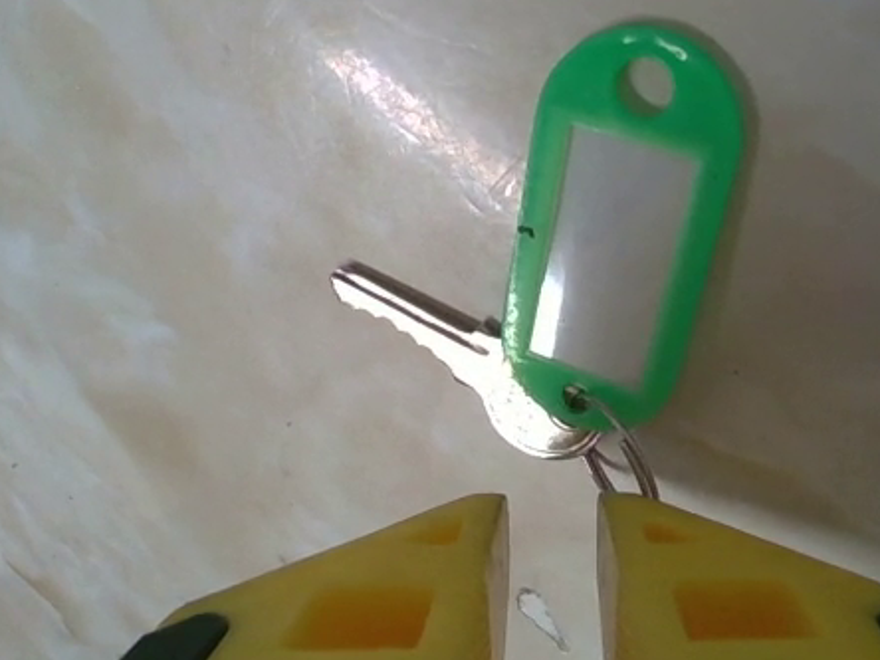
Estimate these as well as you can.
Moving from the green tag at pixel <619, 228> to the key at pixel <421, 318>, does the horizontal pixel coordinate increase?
no
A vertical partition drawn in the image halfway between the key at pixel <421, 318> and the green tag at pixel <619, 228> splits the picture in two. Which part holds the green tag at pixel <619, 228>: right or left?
right
